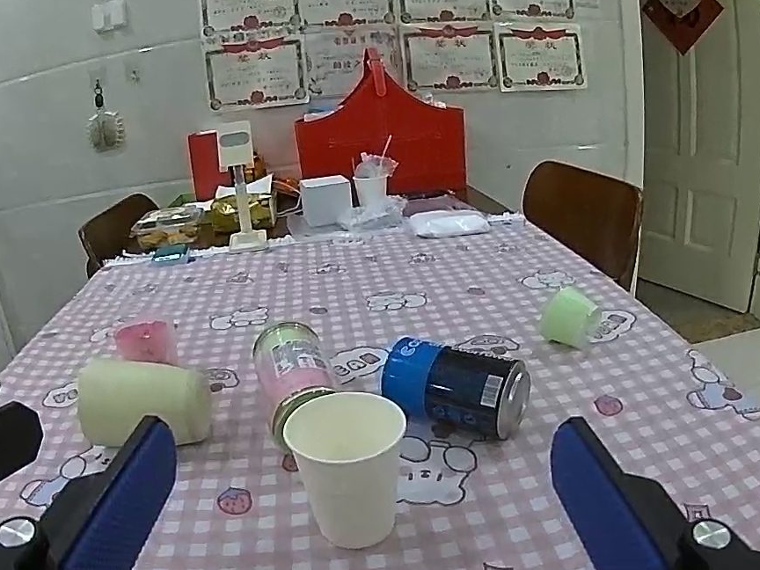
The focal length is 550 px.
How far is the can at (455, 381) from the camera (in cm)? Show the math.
Actual size ≈ 5.8 cm
Opposite edges: (447, 421), (462, 351)
Size in the image = √((462 - 447)² + (421 - 351)²) = 72 px
Distance = focal length × actual size / size in the image = 550 × 5.8 / 72 = 44.3 cm
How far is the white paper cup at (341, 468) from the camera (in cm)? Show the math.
Actual size ≈ 6.2 cm
Opposite edges: (296, 463), (399, 475)
Size in the image = √((399 - 296)² + (475 - 463)²) = 104 px
Distance = focal length × actual size / size in the image = 550 × 6.2 / 104 = 32.8 cm
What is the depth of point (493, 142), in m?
1.526
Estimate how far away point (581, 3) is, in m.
1.401
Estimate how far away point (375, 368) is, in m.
0.557
